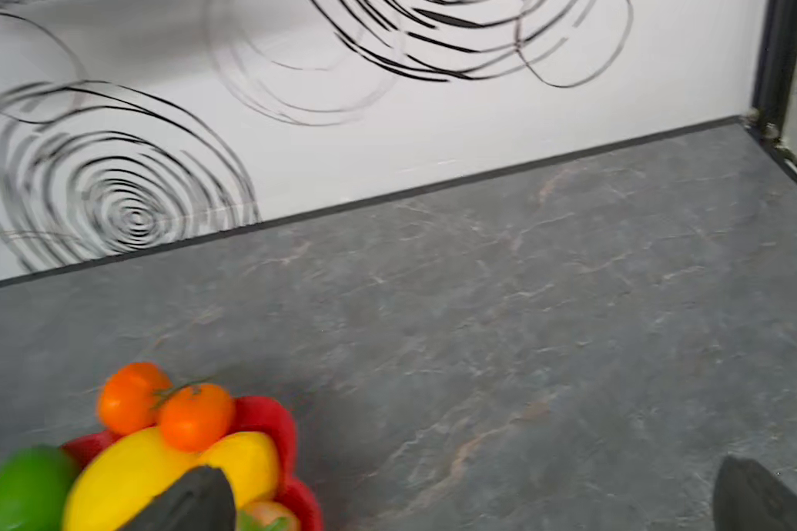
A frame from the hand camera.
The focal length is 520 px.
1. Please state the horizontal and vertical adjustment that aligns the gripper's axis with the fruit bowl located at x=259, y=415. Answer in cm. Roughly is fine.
14 cm to the left / 20 cm down
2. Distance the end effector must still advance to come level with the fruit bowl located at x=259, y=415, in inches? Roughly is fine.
approx. 8 in
